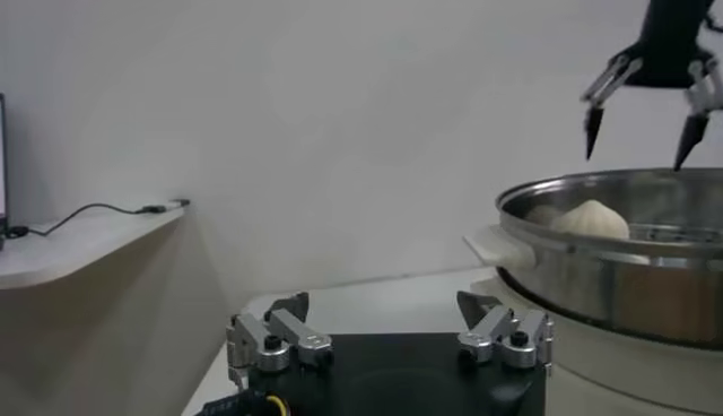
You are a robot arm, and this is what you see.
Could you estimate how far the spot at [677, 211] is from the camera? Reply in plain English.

It's roughly 44.6 centimeters from the lens.

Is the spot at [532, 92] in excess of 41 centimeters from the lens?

Yes

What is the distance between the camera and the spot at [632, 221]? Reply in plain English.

Close to 47.1 centimeters.

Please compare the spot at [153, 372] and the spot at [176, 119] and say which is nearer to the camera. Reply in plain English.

The spot at [176, 119] is closest.

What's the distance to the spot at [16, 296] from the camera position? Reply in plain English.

It's about 75.2 centimeters away.

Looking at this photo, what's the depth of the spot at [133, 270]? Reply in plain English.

It's about 75.2 centimeters away.

